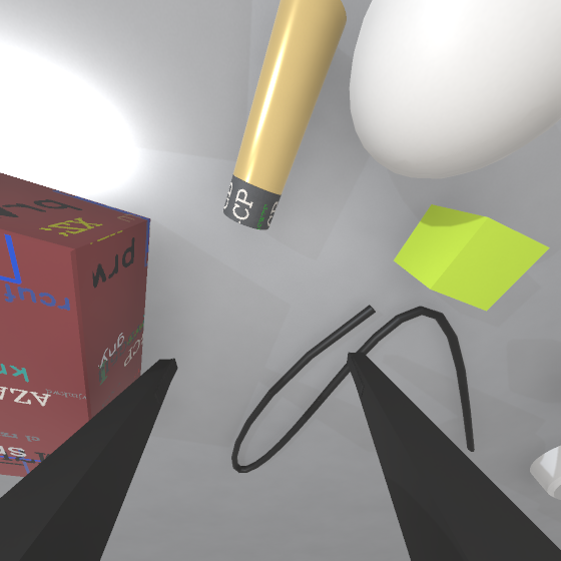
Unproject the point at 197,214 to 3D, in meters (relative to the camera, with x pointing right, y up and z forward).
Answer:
(-0.040, 0.032, 0.105)

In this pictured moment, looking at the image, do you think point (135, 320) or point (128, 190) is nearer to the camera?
point (128, 190)

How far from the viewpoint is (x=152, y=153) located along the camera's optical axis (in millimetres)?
93

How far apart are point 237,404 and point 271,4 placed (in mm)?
219

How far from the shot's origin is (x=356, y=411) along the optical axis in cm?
18.0

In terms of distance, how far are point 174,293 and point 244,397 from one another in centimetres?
10.1

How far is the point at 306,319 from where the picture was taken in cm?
13.5

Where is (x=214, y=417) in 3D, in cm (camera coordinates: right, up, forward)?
(-5.5, -11.4, 18.0)

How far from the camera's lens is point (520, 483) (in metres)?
0.25

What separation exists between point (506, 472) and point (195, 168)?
1.357 feet

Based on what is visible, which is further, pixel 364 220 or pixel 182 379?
pixel 182 379

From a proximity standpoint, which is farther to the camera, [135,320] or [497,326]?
[497,326]

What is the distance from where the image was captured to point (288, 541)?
1.078 feet

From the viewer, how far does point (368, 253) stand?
0.12 m

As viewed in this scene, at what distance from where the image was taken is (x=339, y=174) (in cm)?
9.8

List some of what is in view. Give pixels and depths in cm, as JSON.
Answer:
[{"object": "block", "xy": [467, 255], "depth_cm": 8.3}, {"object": "battery", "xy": [283, 105], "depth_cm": 6.9}, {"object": "ball", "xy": [455, 81], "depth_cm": 4.4}]

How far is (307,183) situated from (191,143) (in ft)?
0.17

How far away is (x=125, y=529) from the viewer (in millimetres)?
291
